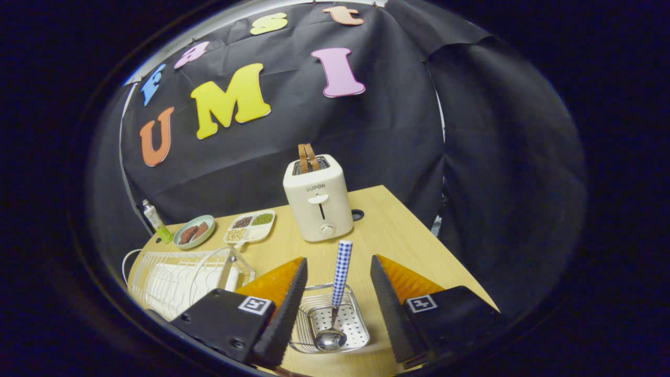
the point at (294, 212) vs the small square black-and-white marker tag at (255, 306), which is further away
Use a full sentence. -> Between the small square black-and-white marker tag at (255, 306) and the point at (294, 212), the one that lies farther from the camera is the point at (294, 212).
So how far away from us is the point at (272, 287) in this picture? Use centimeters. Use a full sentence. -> The distance from the camera to the point at (272, 287) is 8.7 centimeters.
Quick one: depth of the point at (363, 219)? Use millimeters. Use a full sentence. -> Measured from the camera, the point at (363, 219) is 442 millimeters away.
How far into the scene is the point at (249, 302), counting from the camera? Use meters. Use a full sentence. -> The estimated depth of the point at (249, 302) from the camera is 0.059 meters.
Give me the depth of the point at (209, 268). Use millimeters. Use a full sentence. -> Along the camera's viewing axis, the point at (209, 268) is 273 millimeters out.
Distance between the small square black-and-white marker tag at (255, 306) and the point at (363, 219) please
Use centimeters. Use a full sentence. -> The estimated distance from the point at (363, 219) to the small square black-and-white marker tag at (255, 306) is 39.9 centimeters.
